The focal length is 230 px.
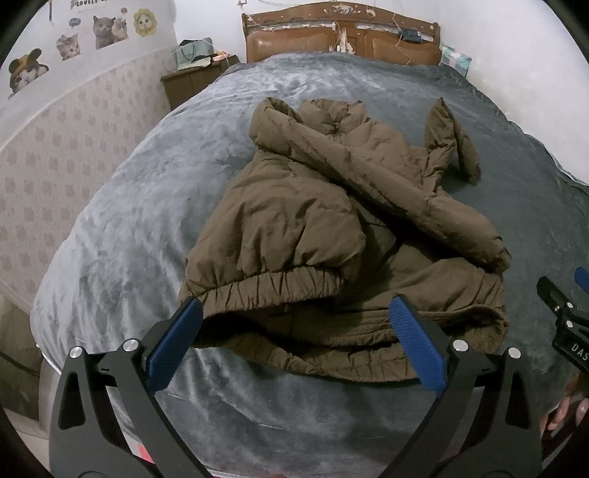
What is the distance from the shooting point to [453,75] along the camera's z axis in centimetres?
104.9

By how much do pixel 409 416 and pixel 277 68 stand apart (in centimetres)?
160.8

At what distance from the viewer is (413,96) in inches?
29.64

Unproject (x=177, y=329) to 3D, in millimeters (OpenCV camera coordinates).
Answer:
(-51, 40, 84)

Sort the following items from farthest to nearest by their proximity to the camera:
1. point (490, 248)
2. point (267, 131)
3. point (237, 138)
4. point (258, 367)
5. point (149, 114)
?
point (149, 114)
point (237, 138)
point (267, 131)
point (258, 367)
point (490, 248)

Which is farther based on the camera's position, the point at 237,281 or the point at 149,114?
the point at 149,114

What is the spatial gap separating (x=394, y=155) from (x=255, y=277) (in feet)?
0.947

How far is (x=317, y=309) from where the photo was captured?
0.642ft

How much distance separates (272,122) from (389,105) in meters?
0.626

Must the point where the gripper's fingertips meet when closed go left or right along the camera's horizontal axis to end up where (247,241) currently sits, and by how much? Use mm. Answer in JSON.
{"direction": "left", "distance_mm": 34}

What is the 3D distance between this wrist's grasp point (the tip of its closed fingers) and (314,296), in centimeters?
2.9

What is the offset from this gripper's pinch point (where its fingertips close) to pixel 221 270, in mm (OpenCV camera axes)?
(-53, -12, 27)

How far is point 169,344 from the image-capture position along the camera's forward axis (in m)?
0.076

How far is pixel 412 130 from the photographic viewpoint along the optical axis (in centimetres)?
54.1

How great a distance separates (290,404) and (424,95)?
118.9 centimetres

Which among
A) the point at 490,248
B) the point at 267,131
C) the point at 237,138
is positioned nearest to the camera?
the point at 490,248

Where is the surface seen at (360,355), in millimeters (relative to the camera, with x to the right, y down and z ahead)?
(63, 112, 192)

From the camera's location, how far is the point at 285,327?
19.1cm

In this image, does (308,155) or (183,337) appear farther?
(308,155)

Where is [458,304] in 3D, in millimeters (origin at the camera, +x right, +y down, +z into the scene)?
(147, 59, 161)

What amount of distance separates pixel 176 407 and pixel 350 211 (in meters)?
0.277

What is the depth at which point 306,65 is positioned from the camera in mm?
1143

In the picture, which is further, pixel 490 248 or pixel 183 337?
pixel 490 248

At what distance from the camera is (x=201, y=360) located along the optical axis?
21.4 cm

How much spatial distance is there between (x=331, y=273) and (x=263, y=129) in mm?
243

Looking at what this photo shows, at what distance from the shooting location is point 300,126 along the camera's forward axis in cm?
26.2

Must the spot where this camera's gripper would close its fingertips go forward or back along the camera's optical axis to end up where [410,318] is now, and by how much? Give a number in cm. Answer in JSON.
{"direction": "back", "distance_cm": 4.1}
